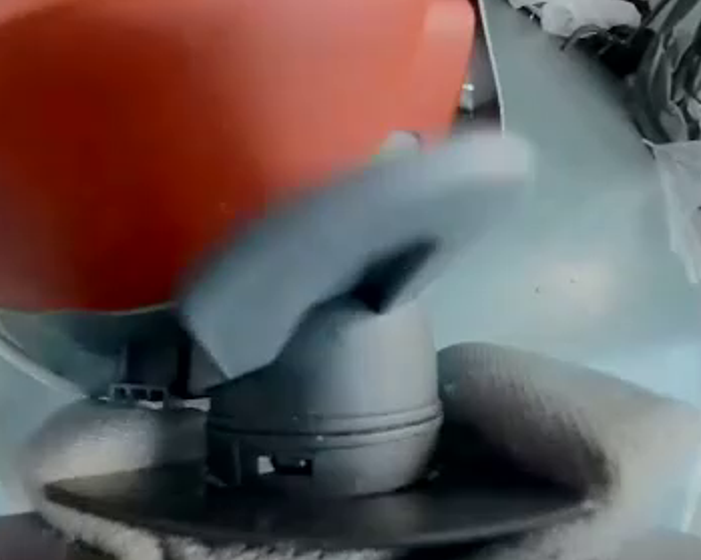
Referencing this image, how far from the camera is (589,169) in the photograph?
27.70 inches

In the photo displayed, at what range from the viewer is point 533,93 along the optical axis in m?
0.78

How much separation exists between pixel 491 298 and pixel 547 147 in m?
0.49

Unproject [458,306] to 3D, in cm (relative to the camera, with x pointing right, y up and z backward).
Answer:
(19.0, -4.3, -51.6)

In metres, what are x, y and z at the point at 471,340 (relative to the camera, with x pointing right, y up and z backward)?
(0.209, -0.101, -0.499)

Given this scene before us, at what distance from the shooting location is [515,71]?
808 mm

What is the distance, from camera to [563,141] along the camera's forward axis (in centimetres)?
72.2

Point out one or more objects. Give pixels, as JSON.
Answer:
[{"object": "grey felt dust bag", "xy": [551, 424]}]

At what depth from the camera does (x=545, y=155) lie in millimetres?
686

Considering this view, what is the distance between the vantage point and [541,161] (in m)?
0.68

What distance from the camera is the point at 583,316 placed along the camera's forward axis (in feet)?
1.80

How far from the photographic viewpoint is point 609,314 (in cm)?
56.1
